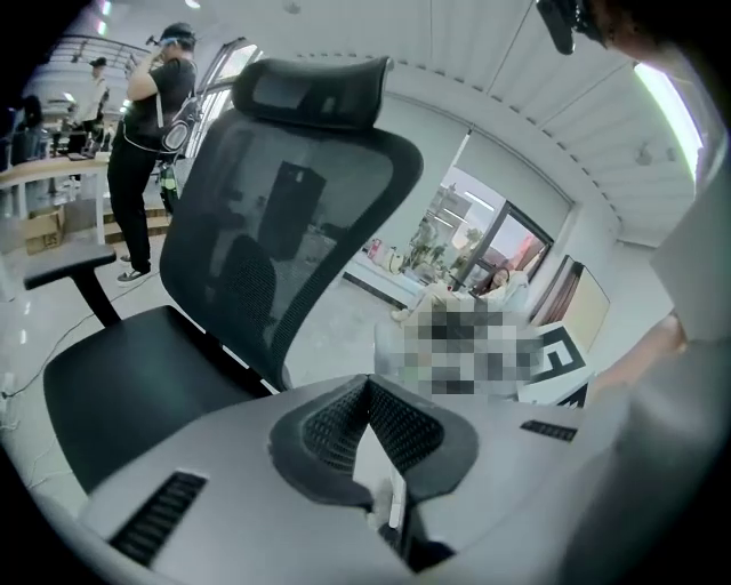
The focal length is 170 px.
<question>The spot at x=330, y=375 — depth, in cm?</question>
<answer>Estimated at 100.9 cm.</answer>
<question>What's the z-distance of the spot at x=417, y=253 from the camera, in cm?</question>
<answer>Maybe 227.1 cm.</answer>
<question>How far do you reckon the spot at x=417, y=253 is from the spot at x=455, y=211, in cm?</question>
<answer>About 74.4 cm apart.</answer>
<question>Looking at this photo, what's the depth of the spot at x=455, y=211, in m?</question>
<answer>Looks like 1.984 m.</answer>
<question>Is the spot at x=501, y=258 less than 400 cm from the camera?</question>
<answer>yes</answer>
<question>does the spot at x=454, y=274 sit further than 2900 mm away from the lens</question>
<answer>no</answer>
